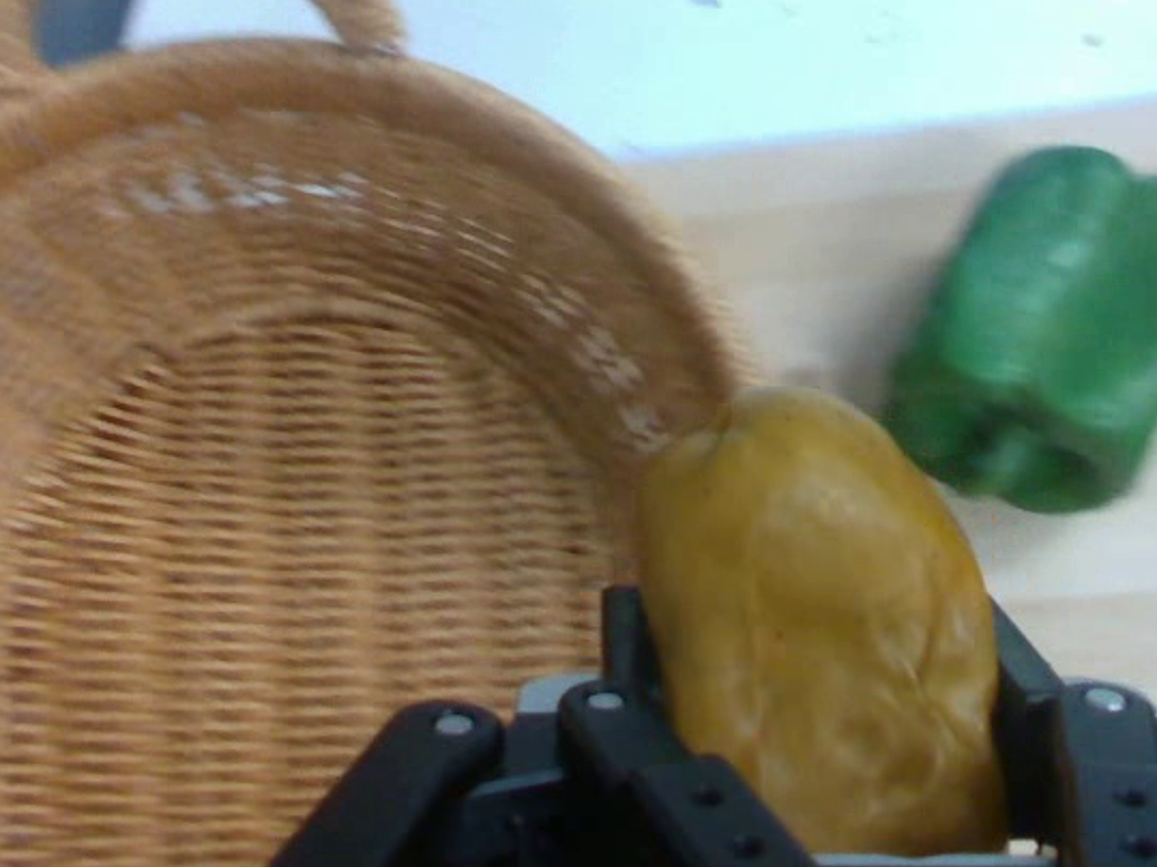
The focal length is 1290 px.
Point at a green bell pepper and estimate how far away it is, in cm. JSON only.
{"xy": [1063, 325], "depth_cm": 30.4}
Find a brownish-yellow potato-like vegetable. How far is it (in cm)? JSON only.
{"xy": [825, 625], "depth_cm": 14.7}
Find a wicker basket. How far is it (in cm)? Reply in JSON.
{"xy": [237, 550], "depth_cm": 36.4}
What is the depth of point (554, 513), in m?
0.358
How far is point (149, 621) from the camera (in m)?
0.360
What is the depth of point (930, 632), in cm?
14.9
